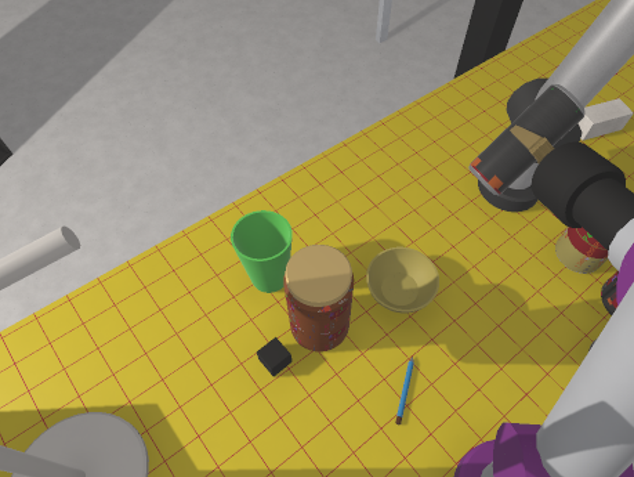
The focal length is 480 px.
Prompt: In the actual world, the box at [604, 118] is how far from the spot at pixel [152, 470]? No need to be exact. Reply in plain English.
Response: About 36 inches.

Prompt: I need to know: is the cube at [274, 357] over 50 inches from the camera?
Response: Nope

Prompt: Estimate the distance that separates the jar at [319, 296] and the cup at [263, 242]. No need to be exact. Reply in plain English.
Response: It's about 8 inches.

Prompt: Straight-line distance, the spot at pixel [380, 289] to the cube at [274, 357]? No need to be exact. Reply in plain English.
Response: roughly 7 inches

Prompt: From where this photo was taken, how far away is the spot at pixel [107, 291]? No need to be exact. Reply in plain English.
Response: Approximately 27 inches.

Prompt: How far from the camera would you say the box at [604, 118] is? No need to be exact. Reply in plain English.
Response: The depth is 33 inches.

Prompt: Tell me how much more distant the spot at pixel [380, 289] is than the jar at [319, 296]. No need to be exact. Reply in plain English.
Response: by 7 inches

